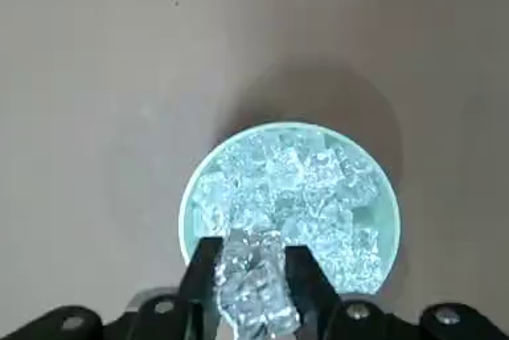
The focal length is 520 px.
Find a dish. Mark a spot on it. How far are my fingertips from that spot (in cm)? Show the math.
Where the fingertips would meet: at (260, 266), depth ~ 15.6 cm
Dish: at (386, 201), depth ~ 31.4 cm
Ahead = object depth - fingertip depth = 31.4 - 15.6 = 15.8 cm
Right of the fingertips ~ 6.9 cm
Down from the fingertips ~ 1.2 cm
Straight-line distance = sqrt(ahead**2 + right**2 + down**2) = sqrt(15.8**2 + 6.9**2 + 1.2**2) = 17.3 cm
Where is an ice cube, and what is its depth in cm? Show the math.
Pixel: (250, 295)
Opposite edges: (241, 229), (264, 339)
Size in the image = sqrt((264 - 241)**2 + (339 - 229)**2) = 112 px
Real size ~ 3.0 cm
Distance from the camera = focal length * real size / size in the image = 520 * 3.0 / 112 = 13.9 cm
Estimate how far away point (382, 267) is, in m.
0.321
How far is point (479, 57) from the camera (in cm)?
34.9
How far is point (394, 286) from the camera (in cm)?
37.5
